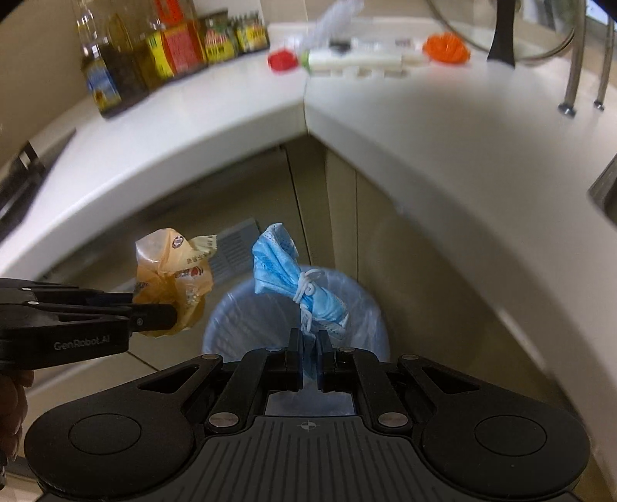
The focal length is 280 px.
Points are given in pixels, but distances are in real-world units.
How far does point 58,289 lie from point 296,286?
6.84 inches

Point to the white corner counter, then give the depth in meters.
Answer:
(424, 108), 0.211 meters

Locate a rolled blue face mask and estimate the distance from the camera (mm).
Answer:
(297,285), 160 mm

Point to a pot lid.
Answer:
(505, 30)

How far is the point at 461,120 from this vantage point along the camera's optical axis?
19.3 centimetres

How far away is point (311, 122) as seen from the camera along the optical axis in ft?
0.84

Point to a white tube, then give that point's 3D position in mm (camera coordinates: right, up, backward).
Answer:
(355, 58), at (58, 240, -264)

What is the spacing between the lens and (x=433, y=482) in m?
0.04

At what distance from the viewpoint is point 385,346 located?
33.7 centimetres

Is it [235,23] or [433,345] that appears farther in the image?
[235,23]

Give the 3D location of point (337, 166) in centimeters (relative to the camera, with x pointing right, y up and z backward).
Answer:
(3.7, 11.5, -31.2)

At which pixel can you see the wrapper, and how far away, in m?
(173,274), 0.196 m

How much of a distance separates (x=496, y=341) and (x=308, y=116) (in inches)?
10.07

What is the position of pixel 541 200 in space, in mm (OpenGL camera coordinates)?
(146, 41, -130)

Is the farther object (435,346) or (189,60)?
(189,60)

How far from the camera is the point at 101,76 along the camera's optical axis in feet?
1.08

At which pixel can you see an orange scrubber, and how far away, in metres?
(447,48), 0.291 metres

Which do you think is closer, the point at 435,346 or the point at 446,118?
the point at 446,118

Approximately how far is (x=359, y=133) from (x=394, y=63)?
15.9 centimetres

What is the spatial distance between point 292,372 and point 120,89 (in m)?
0.56

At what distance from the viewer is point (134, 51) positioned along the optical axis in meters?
0.36

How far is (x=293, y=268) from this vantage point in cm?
16.2

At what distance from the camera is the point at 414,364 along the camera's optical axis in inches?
3.24
